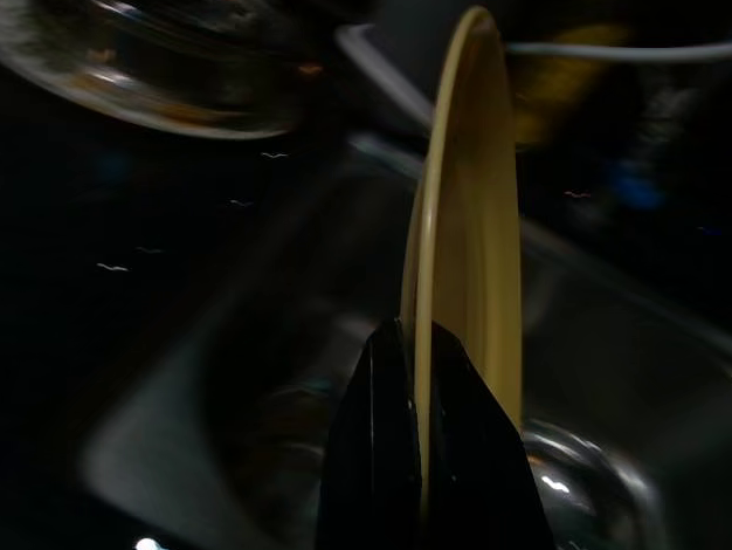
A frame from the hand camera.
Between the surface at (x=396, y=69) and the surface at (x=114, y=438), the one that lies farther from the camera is the surface at (x=396, y=69).
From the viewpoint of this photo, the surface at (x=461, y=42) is 11.7 centimetres away.
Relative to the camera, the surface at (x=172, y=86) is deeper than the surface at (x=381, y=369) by 20.9 centimetres.
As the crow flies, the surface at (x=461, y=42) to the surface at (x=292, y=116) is 25.9 centimetres.
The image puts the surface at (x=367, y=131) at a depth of 46.7 centimetres.
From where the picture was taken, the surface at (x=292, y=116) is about 35.5 centimetres away.
